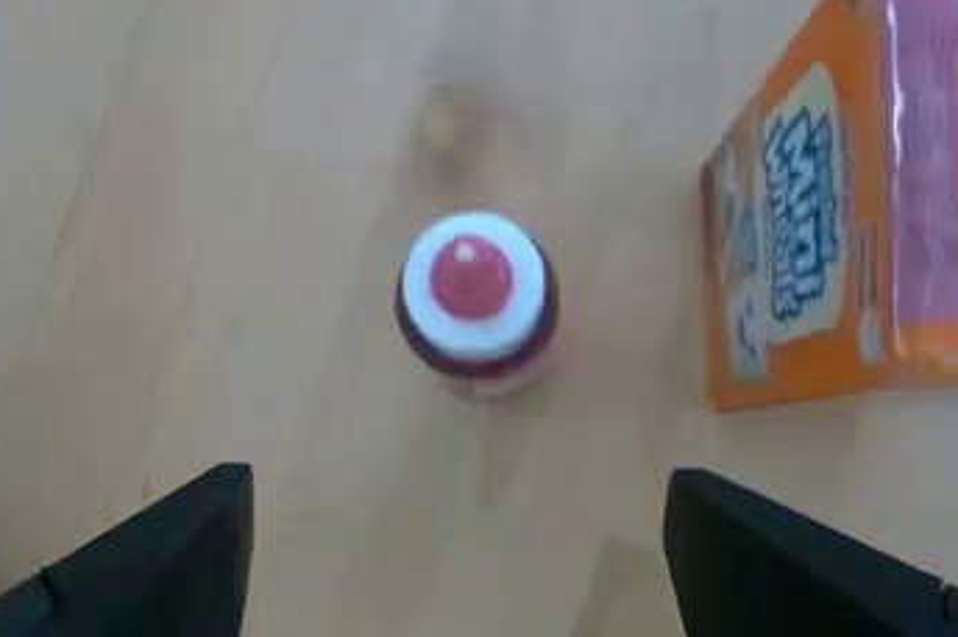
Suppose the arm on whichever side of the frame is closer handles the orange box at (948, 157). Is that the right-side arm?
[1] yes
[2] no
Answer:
[1]
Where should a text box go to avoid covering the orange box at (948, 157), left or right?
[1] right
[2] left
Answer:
[2]
